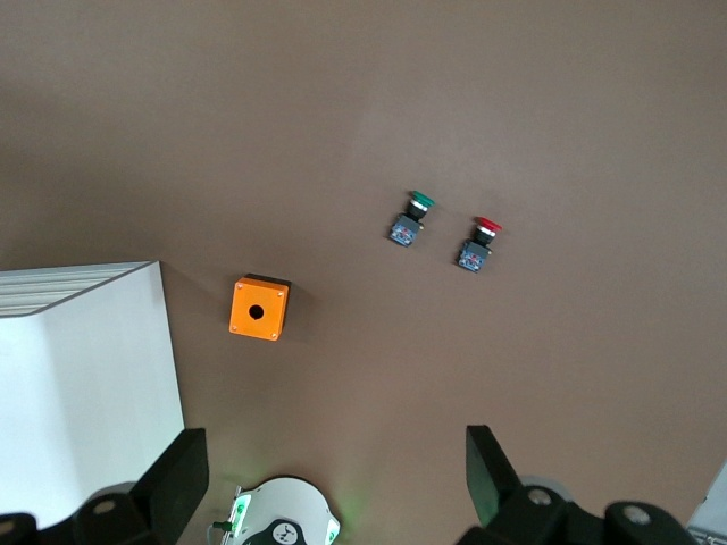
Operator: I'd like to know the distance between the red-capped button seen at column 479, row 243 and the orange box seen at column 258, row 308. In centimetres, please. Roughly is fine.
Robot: 34 cm
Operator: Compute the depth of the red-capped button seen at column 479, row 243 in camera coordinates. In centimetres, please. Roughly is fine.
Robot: 66 cm
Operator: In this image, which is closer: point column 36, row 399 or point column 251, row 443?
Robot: point column 36, row 399
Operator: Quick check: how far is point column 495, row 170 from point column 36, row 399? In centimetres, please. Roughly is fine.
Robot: 62 cm
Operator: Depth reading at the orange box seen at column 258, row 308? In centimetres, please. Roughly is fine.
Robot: 65 cm
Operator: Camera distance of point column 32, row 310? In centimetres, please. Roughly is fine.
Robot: 43 cm
